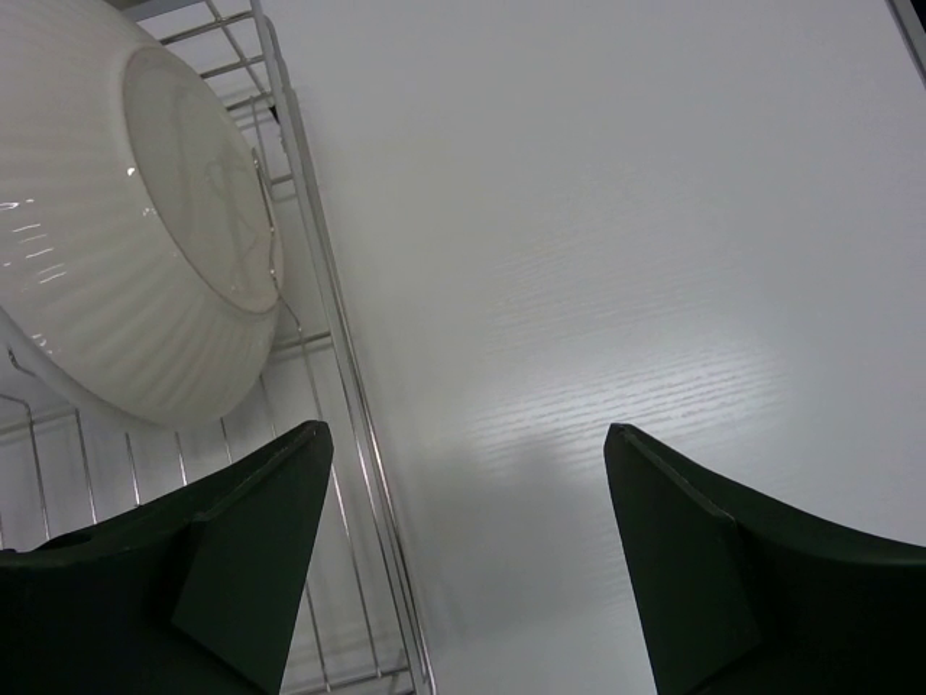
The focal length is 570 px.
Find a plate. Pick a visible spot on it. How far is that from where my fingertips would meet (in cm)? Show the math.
Where the fingertips would meet: at (462, 437), depth ≈ 14.9 cm
Plate: at (139, 245), depth ≈ 21.0 cm
Ahead = object depth − fingertip depth = 21.0 − 14.9 = 6.1 cm
Right of the fingertips ≈ -12.1 cm
Down from the fingertips ≈ -6.2 cm
Total distance = √(ahead² + right² + down²) = √(6.1² + (-12.1)² + (-6.2)²) = 14.9 cm
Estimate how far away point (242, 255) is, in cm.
26.8
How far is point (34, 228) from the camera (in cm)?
18.5
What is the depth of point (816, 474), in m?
0.32
